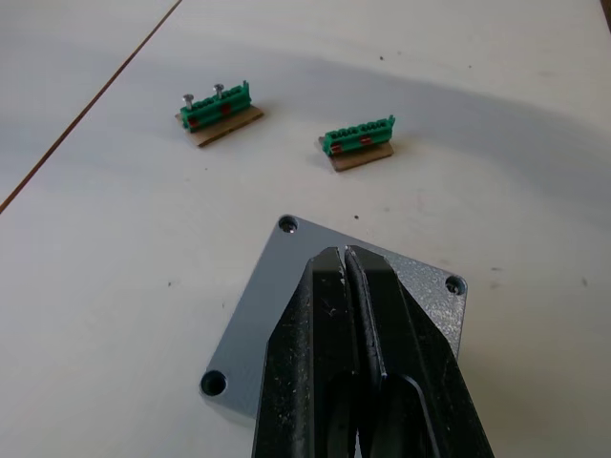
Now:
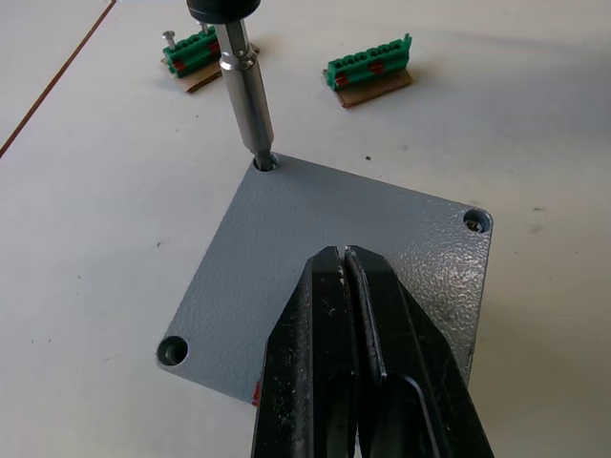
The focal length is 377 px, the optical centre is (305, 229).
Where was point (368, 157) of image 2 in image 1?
[356, 216]
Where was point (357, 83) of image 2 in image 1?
[349, 151]
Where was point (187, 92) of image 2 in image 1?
[198, 146]
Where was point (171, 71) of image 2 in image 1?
[184, 126]
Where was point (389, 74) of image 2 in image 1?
[374, 146]
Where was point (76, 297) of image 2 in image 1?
[92, 329]
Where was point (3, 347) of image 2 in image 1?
[18, 376]
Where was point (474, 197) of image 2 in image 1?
[445, 256]
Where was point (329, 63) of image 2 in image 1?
[326, 134]
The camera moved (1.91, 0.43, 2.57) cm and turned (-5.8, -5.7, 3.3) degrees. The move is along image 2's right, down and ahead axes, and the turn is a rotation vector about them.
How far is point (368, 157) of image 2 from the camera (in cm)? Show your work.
In image 1: (356, 216)
Lens distortion: small
Corrected for the turn = (356, 216) rotated by (5.8, 5.7, -3.3) degrees = (394, 173)
Shift in x = 394 - 368 = 26 px
Pixels from centre = 394 - 305 = 89 px
Depth = (focal length × move right - pixels from centre × move ahead) / shift = (377 × 1.91 - 89 × 2.57) / 26 = (720.07 - 228.73) / 26 = 491.34 / 26 = 18.9 cm
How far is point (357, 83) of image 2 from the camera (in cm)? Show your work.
In image 1: (349, 151)
Lens distortion: small
Corrected for the turn = (349, 151) rotated by (5.8, 5.7, -3.3) degrees = (383, 105)
Shift in x = 383 - 357 = 26 px
Pixels from centre = 383 - 305 = 78 px
Depth = (focal length × move right - pixels from centre × move ahead) / shift = (377 × 1.91 - 78 × 2.57) / 26 = (720.07 - 200.46) / 26 = 519.61 / 26 = 20.0 cm
